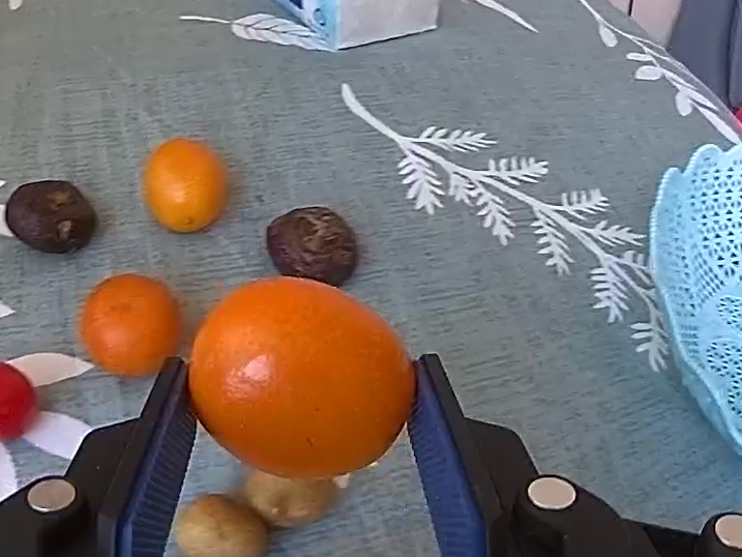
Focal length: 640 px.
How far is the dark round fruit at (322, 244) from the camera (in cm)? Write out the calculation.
Actual size ≈ 4.0 cm
Endpoints: (267, 232), (357, 252)
Apparent size = sqrt((357 - 267)^2 + (252 - 232)^2) = 92 px
Distance = focal length * actual size / apparent size = 640 * 4.0 / 92 = 27.8 cm
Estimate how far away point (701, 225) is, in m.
0.293
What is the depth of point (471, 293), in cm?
28.2
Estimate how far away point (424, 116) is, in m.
0.372
